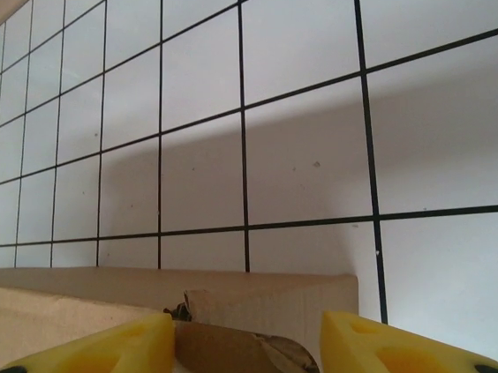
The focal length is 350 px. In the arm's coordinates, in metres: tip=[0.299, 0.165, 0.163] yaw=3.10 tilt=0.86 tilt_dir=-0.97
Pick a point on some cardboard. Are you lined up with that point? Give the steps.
Cardboard: at (16, 313)
Where the gripper would land if lowered vertically: (246, 330)
Offset right in the image ≈ -0.115 m
Offset up in the image ≈ -0.002 m
Image right, in the arm's axes = (cos(yaw), sin(yaw)) = (cos(3.10), sin(3.10)) = (-0.999, 0.042)
Image up, in the arm's axes = (-sin(yaw), cos(yaw)) = (-0.042, -0.999)
Move = offset right × image right + offset up × image up = -0.115 × (-0.999, 0.042) + (-0.002) × (-0.042, -0.999) = (0.115, -0.003) m
Goal = tip + move = (0.299, 0.165) + (0.115, -0.003) = (0.414, 0.162) m
Length of the move = √(0.115² + (-0.003)²) = 0.115 m
Lined up (within 0.02 m)? 0.115 ≥ 0.02, so no
